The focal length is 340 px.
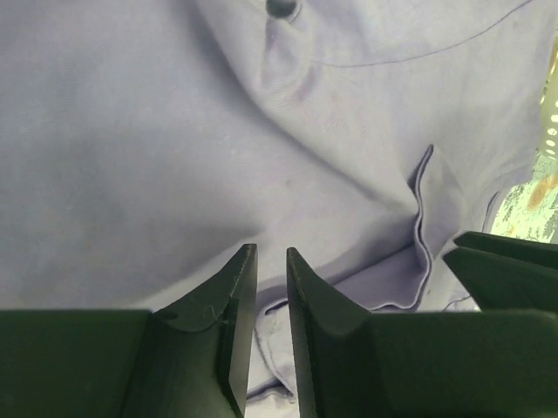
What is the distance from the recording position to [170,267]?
0.469 ft

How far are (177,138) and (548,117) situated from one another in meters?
0.29

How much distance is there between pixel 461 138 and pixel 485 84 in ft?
0.12

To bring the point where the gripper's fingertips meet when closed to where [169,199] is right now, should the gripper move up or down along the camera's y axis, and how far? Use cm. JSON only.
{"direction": "up", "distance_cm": 2.3}

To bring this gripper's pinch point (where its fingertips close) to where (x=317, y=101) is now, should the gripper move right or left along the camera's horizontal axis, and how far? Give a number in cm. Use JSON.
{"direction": "right", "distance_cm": 2.1}

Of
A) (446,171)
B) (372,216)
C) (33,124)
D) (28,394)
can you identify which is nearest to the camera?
(28,394)

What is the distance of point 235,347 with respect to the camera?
70mm

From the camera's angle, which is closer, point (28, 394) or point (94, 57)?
point (28, 394)

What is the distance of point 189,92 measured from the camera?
12.0 centimetres

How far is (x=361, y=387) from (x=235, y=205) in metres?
0.12

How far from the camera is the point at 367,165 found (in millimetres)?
174

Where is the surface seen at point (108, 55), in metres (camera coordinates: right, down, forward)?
(-0.049, -0.047, 0.102)

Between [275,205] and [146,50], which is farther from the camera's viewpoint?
[275,205]

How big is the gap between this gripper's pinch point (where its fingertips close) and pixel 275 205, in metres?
0.02

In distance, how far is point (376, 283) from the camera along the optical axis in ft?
0.67

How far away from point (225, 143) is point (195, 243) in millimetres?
44

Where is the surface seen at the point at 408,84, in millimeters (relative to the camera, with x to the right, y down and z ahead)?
(72, -68, 180)

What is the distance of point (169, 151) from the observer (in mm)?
124

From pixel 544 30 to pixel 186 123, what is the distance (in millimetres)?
260

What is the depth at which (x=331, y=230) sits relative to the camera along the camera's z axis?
19.1 centimetres

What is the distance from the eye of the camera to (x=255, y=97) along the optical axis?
12.3 centimetres

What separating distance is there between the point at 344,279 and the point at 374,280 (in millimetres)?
18

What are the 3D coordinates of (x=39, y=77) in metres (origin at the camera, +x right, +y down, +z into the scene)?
(-0.066, -0.038, 0.095)

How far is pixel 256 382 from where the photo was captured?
0.21 m

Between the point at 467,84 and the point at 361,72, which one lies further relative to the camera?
the point at 467,84

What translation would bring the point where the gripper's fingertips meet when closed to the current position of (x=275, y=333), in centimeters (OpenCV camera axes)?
(0.4, 5.2, 4.6)

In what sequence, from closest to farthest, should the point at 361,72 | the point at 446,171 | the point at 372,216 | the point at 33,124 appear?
the point at 33,124 → the point at 361,72 → the point at 372,216 → the point at 446,171
